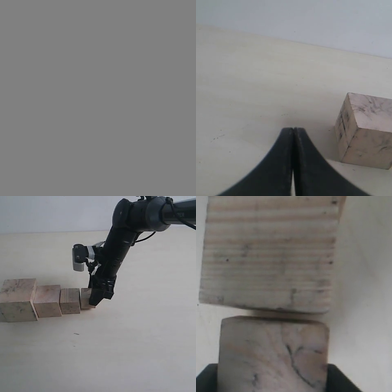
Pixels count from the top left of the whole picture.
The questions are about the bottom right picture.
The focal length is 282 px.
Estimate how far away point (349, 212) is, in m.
0.15
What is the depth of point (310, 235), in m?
0.10
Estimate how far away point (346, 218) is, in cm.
15.0
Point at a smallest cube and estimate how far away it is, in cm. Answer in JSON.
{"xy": [272, 369], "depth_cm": 9.5}
